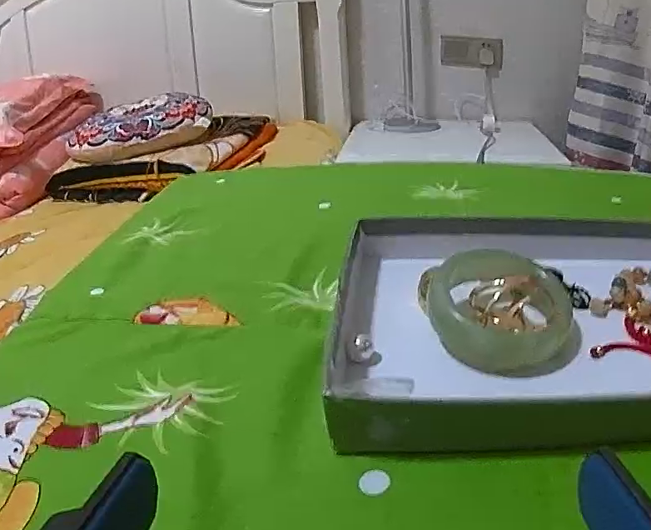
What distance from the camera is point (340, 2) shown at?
128.6 centimetres

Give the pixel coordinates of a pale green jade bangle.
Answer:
(458, 332)

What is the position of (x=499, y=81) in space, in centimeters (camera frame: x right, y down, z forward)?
(48.8, -54.0, 136.2)

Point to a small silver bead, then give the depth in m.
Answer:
(362, 347), 0.257 m

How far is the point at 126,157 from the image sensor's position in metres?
1.092

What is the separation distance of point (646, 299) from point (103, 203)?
1.111m

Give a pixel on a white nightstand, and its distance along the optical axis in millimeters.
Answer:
[454, 141], 1209 millimeters

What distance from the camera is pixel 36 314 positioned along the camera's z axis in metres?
0.336

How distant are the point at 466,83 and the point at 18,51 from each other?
1.508 m

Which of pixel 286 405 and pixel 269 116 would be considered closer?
pixel 286 405

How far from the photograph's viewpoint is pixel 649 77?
2.773 feet

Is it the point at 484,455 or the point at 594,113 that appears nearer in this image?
the point at 484,455

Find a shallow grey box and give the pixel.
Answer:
[537,420]

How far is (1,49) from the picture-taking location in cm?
147.4

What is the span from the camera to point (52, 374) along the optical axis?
0.273m

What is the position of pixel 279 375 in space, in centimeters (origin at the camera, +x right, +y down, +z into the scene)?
(-2.4, 5.5, 25.6)

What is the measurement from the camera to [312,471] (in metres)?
0.200

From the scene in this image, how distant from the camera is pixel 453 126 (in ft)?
4.406

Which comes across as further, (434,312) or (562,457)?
(434,312)

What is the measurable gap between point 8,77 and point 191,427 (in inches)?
73.25

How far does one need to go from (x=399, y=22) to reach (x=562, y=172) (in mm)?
1021
